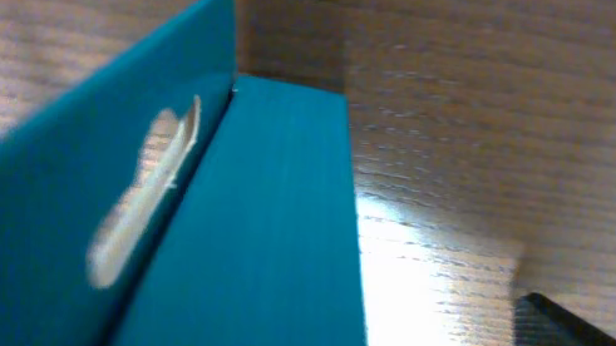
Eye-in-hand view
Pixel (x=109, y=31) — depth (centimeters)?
7.5 cm
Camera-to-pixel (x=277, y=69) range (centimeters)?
7.5 cm
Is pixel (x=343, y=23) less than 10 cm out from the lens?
yep
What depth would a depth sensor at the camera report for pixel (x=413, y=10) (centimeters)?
6.7 cm
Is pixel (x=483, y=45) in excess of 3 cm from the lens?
yep
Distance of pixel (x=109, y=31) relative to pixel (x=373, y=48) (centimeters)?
4.7 cm
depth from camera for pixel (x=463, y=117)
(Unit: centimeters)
7.5 cm
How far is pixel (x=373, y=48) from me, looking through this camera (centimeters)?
7.1 cm
